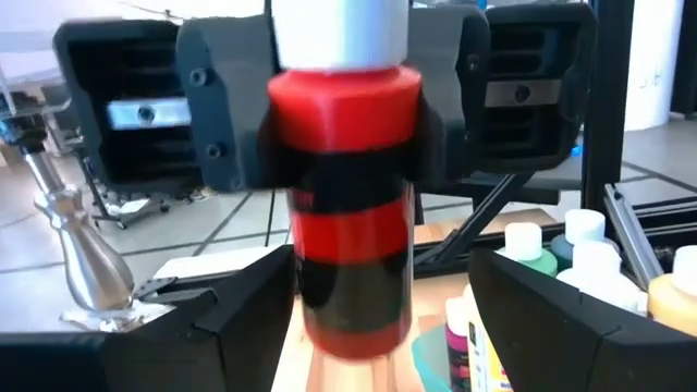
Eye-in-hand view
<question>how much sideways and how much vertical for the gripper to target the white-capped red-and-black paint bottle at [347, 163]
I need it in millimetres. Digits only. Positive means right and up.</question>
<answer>(-11, 38)</answer>
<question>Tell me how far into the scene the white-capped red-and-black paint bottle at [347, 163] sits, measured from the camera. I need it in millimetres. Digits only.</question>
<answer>72</answer>
